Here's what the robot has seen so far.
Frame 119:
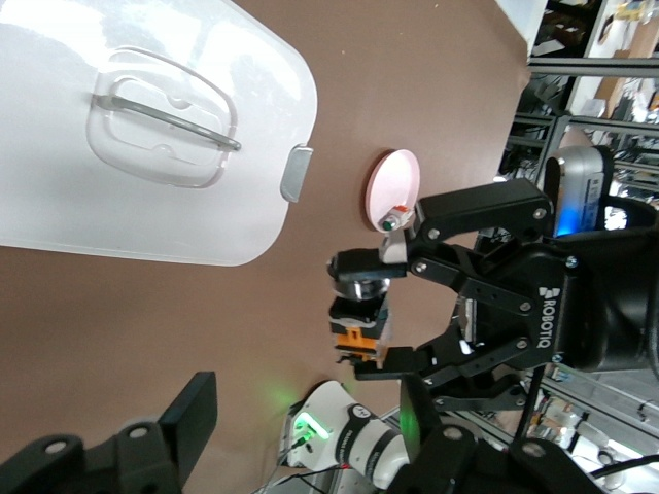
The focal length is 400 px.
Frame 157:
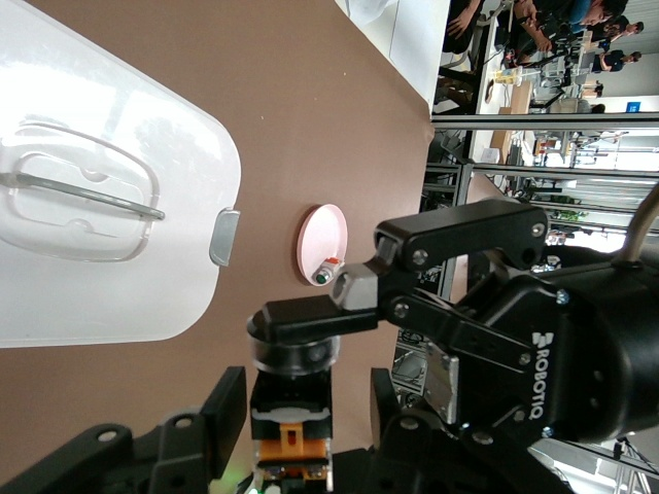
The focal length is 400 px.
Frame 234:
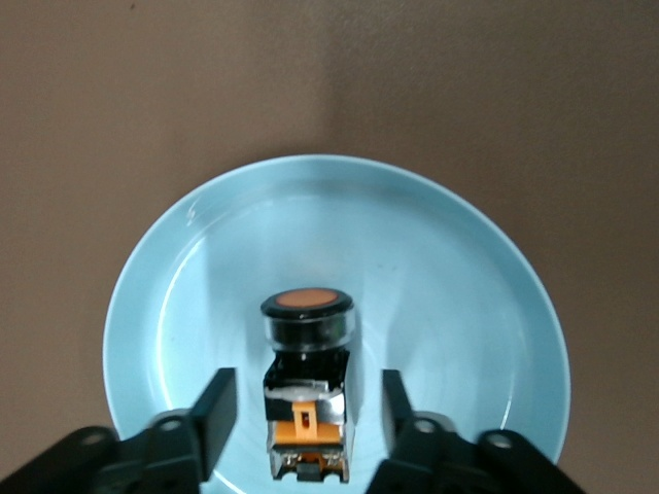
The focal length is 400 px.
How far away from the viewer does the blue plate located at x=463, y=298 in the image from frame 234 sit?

Looks like 157 mm.

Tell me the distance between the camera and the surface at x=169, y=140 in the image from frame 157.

Close to 370 mm.

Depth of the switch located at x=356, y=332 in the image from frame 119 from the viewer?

311 mm from the camera.

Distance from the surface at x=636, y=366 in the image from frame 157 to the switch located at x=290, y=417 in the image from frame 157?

About 123 mm apart.

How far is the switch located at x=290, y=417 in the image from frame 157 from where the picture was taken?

Close to 127 mm.

